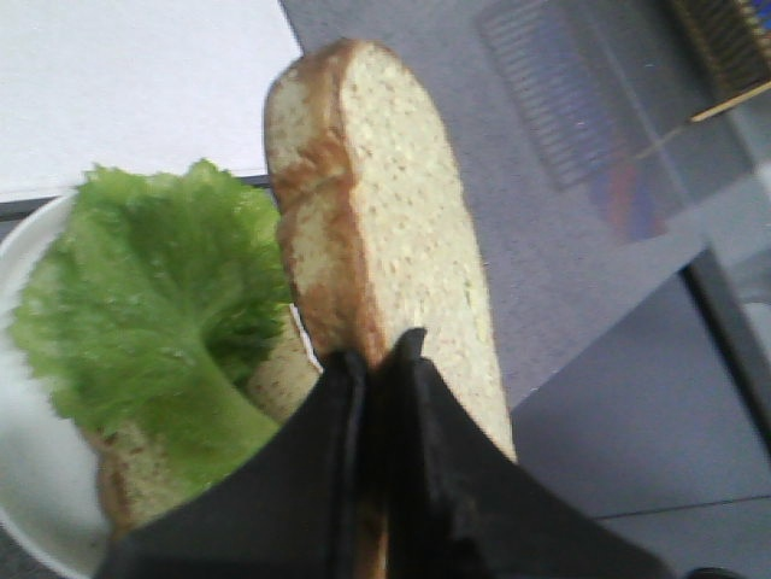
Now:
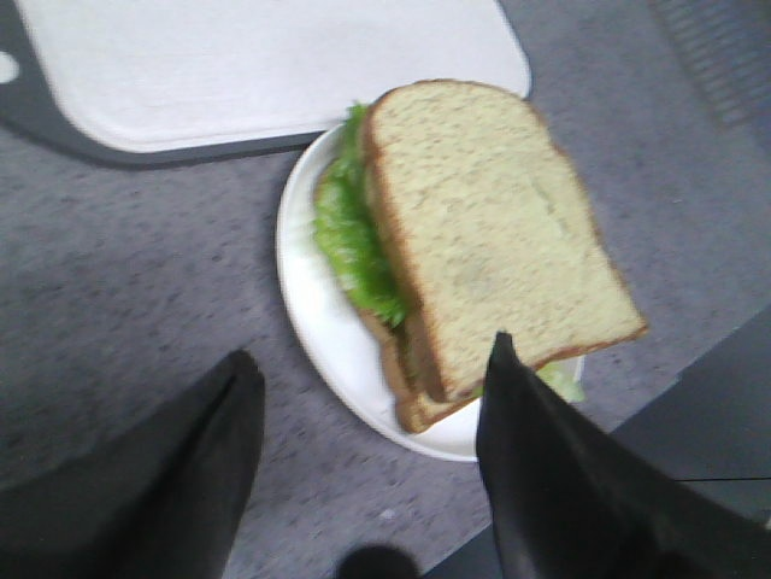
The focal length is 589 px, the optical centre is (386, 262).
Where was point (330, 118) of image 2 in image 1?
[70, 182]
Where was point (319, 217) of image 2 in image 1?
[26, 303]
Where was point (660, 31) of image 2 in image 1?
[498, 96]
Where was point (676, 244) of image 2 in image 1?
hidden
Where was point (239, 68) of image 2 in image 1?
out of view
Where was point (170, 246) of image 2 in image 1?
out of view
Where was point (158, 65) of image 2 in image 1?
out of view
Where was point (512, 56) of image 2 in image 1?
hidden
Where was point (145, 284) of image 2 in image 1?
out of view
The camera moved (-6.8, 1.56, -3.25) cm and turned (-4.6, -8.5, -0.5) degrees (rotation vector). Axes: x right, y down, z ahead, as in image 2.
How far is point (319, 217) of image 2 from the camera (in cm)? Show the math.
In image 1: (26, 303)
Lens distortion: small
Corrected for the turn = (26, 303) rotated by (4.6, 8.5, 0.5) degrees = (137, 252)
Parallax in x = 137 - 319 = -182 px
Pixels from centre = 137 - 386 = -249 px
Depth = (focal length · move right - pixels from centre · move ahead) / parallax = (589 · (-6.8) - (-249) · (-3.25)) / (-182) = (-4005.2 - 809.25) / (-182) = -4814.45 / (-182) = 26.5 cm
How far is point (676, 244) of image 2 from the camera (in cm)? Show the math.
In image 1: hidden, so can't triangulate
Estimated depth ≈ 44.5 cm
